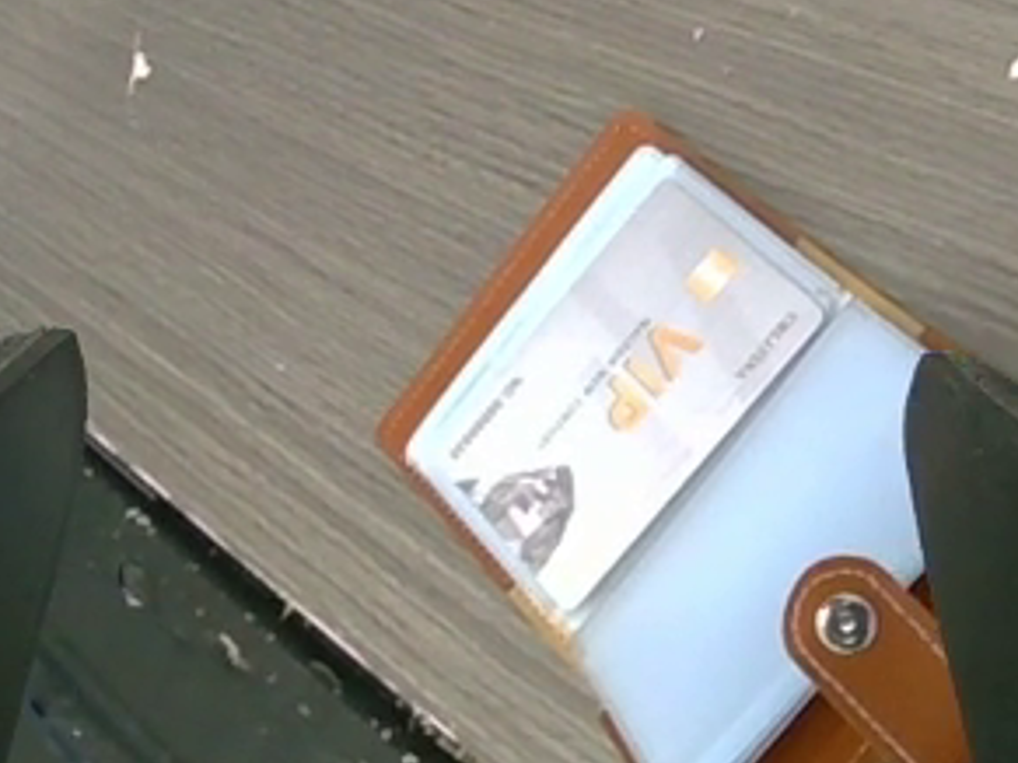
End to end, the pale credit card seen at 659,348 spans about 87mm.
